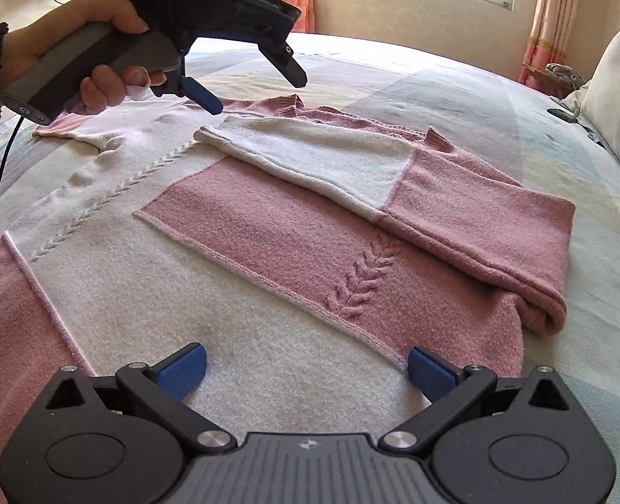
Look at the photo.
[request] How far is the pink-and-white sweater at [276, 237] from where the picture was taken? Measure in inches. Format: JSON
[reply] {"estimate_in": 8.0}
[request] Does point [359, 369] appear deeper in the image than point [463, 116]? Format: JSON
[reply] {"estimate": false}
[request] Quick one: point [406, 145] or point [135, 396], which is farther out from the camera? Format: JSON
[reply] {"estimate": "point [406, 145]"}
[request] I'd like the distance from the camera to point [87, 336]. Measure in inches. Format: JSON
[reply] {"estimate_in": 5.9}
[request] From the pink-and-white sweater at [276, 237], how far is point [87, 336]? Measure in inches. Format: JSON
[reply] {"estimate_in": 5.3}
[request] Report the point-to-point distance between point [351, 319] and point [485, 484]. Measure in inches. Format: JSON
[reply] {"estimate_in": 5.0}
